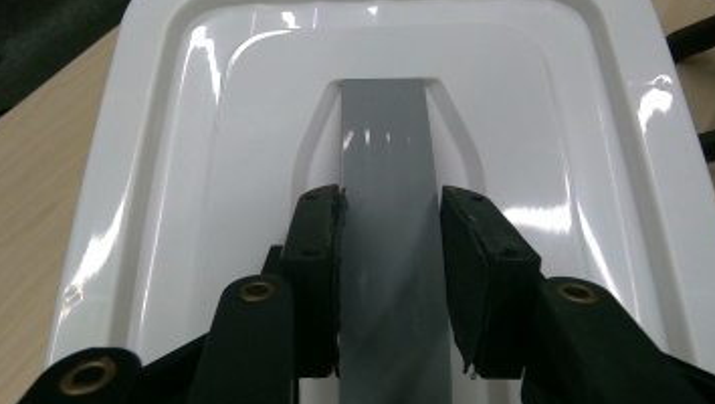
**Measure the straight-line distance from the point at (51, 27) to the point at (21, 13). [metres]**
Roughly 0.156 metres.

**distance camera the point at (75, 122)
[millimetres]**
Roughly 359 millimetres.

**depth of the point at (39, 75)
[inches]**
Roughly 51.1 inches.

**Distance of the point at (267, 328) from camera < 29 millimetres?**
Nope.

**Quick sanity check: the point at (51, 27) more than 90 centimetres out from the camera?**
Yep.

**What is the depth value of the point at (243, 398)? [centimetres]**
Roughly 4.9 centimetres.

